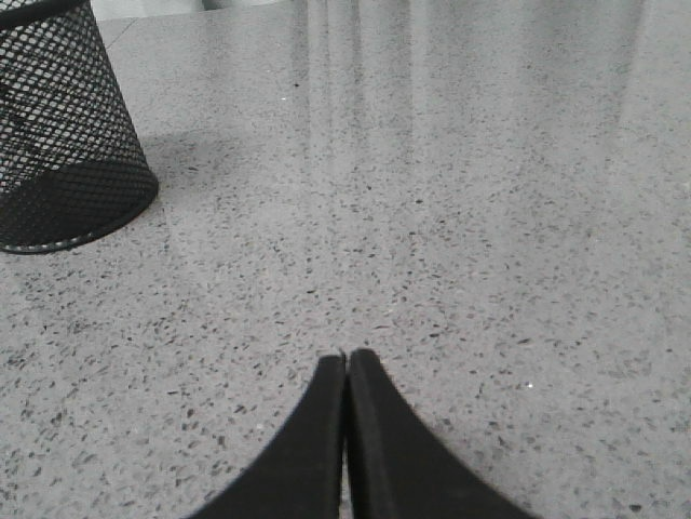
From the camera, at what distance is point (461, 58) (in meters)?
0.390

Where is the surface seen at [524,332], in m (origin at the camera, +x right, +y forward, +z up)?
(0.058, 0.175, -0.028)

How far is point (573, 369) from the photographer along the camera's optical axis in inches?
6.38

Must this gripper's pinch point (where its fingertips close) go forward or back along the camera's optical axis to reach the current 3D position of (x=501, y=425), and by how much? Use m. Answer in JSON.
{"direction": "forward", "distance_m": 0.032}

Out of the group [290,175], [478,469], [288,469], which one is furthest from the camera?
[290,175]

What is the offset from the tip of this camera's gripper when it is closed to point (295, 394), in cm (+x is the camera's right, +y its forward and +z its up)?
(-1.8, 4.7, -1.3)

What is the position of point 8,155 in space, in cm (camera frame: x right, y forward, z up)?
(-13.6, 21.3, 3.7)

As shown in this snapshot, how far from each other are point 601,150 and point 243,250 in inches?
7.16

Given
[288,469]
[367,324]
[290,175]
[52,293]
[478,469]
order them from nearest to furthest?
[288,469], [478,469], [367,324], [52,293], [290,175]

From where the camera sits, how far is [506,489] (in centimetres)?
13.5

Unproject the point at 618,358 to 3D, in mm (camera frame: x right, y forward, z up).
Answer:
(82, 164, -34)

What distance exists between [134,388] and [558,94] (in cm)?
28.4

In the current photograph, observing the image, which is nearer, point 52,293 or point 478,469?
point 478,469

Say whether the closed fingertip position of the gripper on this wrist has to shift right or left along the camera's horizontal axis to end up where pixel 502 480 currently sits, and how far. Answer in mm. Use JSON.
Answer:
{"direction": "right", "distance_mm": 38}

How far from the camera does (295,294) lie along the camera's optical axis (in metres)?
0.201

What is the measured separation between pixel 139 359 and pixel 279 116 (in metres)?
0.200

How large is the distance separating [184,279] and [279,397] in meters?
0.075

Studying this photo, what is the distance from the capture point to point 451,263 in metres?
0.207

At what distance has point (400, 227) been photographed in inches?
9.01

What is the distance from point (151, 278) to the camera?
216 mm

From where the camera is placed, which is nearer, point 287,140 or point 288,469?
point 288,469

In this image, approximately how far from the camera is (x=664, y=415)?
0.147 m

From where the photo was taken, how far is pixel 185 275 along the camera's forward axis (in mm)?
216

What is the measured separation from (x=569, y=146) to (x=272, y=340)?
0.184m

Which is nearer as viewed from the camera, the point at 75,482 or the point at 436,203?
the point at 75,482

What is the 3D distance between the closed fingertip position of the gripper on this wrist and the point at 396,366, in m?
0.054

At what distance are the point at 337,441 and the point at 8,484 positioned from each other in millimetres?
121
